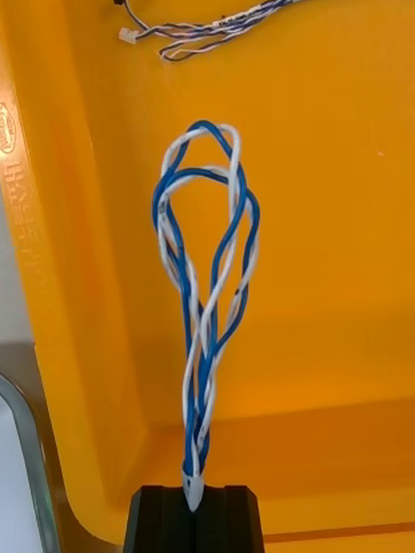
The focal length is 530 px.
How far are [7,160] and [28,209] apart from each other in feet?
0.07

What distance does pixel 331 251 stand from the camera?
0.26m

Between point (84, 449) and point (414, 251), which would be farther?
point (414, 251)

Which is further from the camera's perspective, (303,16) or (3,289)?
(3,289)

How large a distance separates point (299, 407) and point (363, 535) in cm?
7.2

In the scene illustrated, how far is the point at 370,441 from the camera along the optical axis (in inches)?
9.71

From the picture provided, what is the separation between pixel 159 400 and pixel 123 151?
0.13 meters

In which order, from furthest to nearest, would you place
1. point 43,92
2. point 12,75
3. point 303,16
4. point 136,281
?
1. point 136,281
2. point 303,16
3. point 43,92
4. point 12,75

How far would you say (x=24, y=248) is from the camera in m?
0.20

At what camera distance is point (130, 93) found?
0.25m

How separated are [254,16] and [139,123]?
0.238ft

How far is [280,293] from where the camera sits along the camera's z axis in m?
0.27

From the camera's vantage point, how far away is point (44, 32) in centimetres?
22.4

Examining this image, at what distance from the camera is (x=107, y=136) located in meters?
0.26

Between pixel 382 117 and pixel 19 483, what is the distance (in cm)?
27.4

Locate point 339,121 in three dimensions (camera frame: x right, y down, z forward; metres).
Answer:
(0.062, -0.073, 0.245)

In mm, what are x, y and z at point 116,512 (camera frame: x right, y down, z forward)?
(-38, 99, 225)

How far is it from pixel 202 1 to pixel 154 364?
18.1 centimetres

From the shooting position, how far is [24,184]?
19.8 cm

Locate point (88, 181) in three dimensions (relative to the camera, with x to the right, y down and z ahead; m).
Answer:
(-0.058, -0.046, 0.252)

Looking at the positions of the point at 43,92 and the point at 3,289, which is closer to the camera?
the point at 43,92

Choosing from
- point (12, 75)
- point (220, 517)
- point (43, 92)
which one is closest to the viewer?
point (220, 517)

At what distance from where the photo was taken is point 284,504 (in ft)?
0.72
